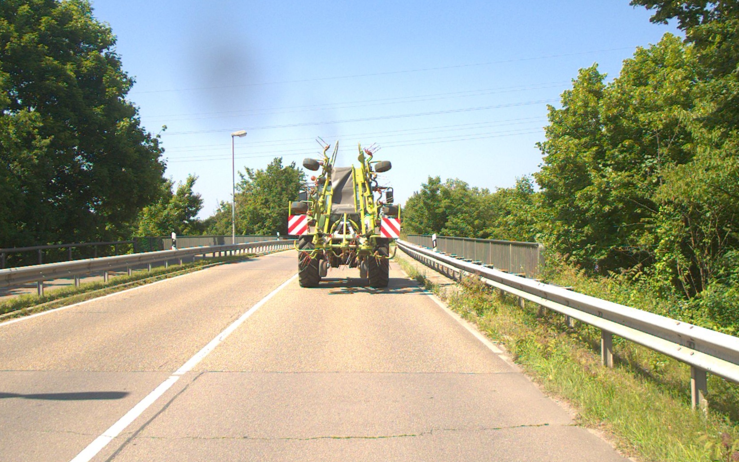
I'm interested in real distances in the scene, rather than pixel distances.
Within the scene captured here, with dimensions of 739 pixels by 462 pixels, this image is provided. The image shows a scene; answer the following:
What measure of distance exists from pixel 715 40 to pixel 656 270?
7.79 m

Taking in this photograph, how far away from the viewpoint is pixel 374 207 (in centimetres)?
1661

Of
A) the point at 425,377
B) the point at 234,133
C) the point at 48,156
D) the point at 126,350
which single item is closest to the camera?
the point at 425,377

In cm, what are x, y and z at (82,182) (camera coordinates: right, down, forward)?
(-1188, -190, 2981)

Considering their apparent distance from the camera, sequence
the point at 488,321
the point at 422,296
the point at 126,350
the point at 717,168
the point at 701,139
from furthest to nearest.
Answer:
1. the point at 422,296
2. the point at 701,139
3. the point at 717,168
4. the point at 488,321
5. the point at 126,350

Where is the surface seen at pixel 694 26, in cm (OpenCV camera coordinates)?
(422, -253, 949)

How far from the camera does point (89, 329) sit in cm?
1017

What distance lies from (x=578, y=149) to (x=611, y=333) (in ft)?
35.1

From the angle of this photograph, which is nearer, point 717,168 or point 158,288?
point 717,168

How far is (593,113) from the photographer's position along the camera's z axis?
18.1 metres

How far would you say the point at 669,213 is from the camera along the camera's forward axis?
1613 centimetres

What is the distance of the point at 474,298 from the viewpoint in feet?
40.1

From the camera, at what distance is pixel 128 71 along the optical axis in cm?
3192

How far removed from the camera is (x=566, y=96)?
62.2ft

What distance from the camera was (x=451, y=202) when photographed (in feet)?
200

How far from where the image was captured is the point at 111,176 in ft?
95.4

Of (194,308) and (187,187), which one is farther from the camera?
(187,187)

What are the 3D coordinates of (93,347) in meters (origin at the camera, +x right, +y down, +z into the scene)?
(-3.36, 1.35, 8.82)

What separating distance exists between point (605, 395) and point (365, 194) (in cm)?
1110

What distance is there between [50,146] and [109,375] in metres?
21.2

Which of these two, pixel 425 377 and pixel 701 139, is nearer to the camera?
pixel 425 377

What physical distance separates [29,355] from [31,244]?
18.1 metres

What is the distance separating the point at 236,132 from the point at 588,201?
25.4m
